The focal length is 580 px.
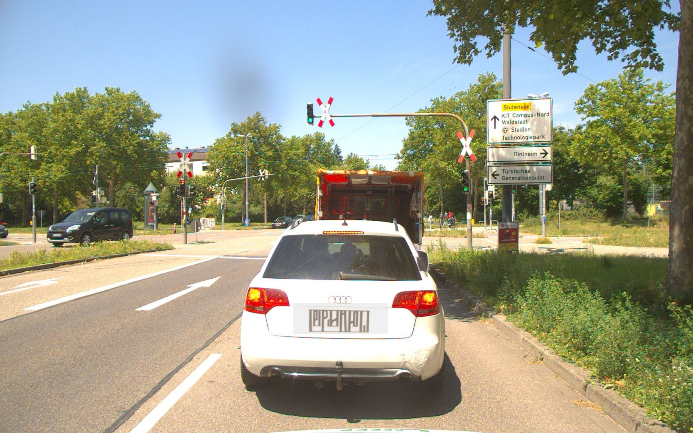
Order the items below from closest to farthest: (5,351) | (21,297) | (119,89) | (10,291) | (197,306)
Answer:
(5,351) < (197,306) < (21,297) < (10,291) < (119,89)

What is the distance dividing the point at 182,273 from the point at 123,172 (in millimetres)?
56452

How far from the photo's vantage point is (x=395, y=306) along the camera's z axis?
428 centimetres

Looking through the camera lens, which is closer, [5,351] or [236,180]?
[5,351]

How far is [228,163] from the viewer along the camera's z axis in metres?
72.9

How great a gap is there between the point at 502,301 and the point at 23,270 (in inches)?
486

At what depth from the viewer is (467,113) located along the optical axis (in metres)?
59.7

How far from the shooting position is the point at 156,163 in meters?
70.9

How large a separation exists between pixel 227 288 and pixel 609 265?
33.1ft

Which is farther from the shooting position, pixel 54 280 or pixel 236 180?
pixel 236 180

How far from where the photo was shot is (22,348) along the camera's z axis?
655cm

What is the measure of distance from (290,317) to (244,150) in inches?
2845

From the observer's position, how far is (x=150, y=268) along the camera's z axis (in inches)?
641

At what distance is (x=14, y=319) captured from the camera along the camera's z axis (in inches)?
323

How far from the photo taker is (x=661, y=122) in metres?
49.4

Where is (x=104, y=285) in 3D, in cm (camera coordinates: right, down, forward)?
(-519, 146, 1220)

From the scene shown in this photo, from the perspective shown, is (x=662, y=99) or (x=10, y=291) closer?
(x=10, y=291)

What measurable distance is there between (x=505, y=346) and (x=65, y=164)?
69680 mm

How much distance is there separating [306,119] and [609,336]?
20841 mm

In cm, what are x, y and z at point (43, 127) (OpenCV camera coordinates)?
(-3906, -1029, 7376)

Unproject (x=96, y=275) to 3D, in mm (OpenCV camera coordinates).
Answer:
(-6403, 1484, 14621)

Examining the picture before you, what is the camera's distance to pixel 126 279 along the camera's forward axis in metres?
13.6

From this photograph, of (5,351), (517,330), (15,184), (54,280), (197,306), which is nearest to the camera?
(5,351)
